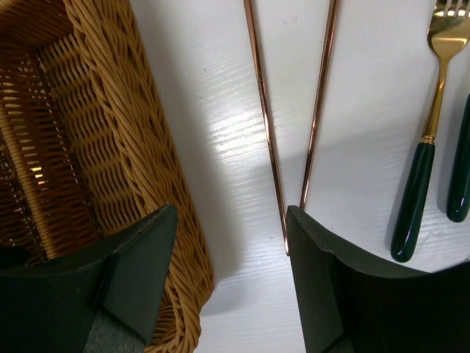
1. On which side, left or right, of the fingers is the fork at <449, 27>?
right
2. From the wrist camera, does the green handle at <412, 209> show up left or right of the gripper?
right
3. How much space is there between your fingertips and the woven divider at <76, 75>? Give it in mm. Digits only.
193
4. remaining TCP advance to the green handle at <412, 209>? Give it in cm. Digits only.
2.4
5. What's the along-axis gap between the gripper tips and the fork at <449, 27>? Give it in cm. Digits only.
9.7
